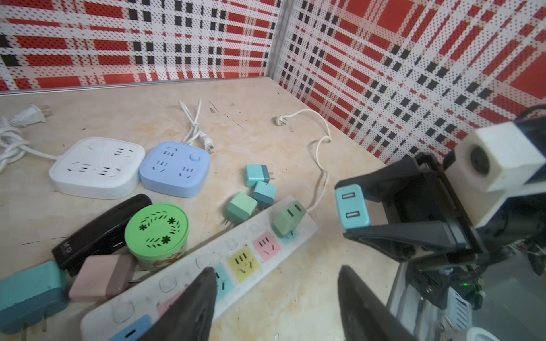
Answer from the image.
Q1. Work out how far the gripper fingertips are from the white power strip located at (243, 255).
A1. 19.0 cm

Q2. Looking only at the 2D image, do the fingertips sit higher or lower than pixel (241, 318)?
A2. higher

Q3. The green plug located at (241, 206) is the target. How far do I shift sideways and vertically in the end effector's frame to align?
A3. 5.6 cm left, then 11.1 cm down

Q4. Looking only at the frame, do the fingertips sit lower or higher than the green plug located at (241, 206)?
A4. lower

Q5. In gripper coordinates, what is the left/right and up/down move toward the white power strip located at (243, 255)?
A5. 4.5 cm left, then 13.3 cm down

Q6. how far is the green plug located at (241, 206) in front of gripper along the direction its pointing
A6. 20.2 cm

